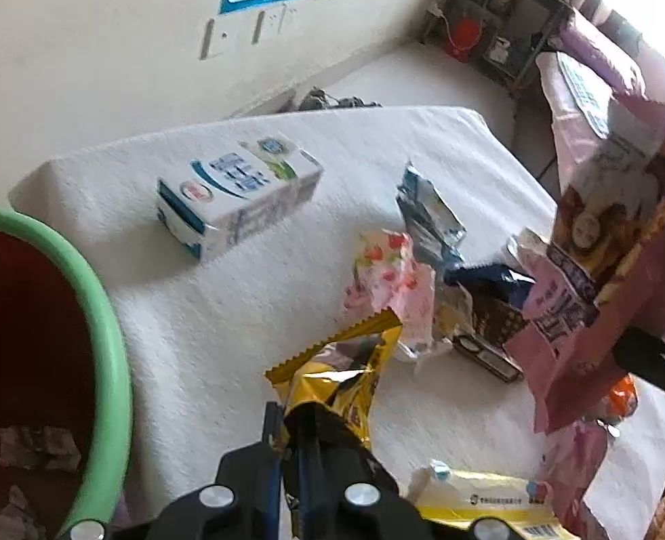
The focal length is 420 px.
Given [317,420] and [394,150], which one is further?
[394,150]

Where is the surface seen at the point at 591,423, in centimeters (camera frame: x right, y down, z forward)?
(17.2, 9.4, 22.1)

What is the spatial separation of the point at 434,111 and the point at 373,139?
160mm

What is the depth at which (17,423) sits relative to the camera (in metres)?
0.298

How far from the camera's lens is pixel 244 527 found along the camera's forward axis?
6.8cm

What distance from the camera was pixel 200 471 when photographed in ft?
0.609

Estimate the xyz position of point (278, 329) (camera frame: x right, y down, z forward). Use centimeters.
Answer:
(-3.3, 3.6, 25.3)

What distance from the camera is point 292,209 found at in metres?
0.312

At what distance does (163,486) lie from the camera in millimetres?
173

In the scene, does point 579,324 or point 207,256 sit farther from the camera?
point 207,256

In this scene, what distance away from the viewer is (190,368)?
8.63 inches

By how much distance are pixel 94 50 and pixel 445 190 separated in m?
0.504

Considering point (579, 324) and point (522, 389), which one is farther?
point (522, 389)

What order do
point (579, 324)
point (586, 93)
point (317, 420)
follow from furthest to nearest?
point (586, 93)
point (579, 324)
point (317, 420)

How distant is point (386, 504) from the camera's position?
71 millimetres

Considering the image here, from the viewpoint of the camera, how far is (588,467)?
0.694 feet

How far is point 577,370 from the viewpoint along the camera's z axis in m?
0.156

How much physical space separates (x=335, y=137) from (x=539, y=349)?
0.295 meters

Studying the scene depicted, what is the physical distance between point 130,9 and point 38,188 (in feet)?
1.263

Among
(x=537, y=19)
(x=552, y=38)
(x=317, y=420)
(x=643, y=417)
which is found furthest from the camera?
(x=537, y=19)

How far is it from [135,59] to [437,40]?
2263 mm

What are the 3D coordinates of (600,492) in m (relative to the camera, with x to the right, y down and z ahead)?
(0.236, 0.179, 0.264)

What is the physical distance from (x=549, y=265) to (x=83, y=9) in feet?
1.907
